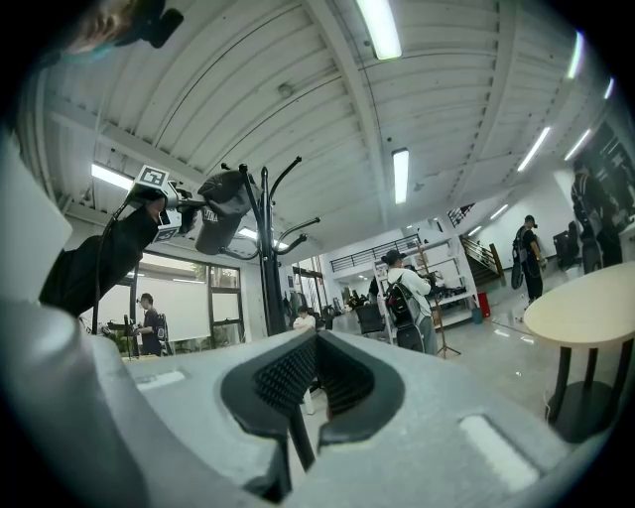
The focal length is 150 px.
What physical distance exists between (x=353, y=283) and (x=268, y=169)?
444.7 cm

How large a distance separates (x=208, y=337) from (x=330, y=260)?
428.0 cm

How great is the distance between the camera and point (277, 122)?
3.665 ft

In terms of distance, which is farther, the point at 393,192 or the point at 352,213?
the point at 352,213

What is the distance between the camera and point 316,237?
3795 mm

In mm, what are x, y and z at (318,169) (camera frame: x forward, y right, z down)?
(1819, -65, -1184)

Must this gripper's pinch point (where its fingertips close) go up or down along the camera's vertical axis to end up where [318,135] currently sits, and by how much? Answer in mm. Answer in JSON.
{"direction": "up", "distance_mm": 1378}

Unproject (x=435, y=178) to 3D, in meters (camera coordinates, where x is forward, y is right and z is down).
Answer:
(2.186, 2.050, -1.472)

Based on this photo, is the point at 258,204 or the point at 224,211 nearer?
the point at 224,211

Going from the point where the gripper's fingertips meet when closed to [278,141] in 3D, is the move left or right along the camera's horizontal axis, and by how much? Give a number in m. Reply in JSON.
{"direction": "left", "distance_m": 0.478}

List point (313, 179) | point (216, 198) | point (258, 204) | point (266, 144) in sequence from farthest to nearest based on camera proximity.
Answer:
1. point (313, 179)
2. point (266, 144)
3. point (258, 204)
4. point (216, 198)

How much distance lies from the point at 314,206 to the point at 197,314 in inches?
130.78

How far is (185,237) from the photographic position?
2371 mm

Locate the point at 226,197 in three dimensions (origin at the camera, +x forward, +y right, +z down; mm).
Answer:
(341, -258, -159)

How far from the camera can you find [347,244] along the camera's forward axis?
396.0cm

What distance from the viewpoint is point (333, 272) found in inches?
205.96

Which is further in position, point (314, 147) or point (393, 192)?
point (393, 192)

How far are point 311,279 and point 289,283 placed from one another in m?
0.772

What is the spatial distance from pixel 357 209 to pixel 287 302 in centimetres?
352.1

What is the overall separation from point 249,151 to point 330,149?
3.055ft

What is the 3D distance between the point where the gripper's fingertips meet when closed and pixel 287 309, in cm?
487.9

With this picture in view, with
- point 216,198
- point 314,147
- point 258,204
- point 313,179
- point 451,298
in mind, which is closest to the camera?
point 216,198

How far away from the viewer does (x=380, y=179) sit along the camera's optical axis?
190.9cm

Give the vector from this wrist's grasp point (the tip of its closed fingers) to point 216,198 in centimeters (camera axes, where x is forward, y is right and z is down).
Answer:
(22.1, -27.3, -20.7)

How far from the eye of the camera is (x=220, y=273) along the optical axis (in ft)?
10.936

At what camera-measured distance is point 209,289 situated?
2.960m

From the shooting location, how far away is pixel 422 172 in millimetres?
2054
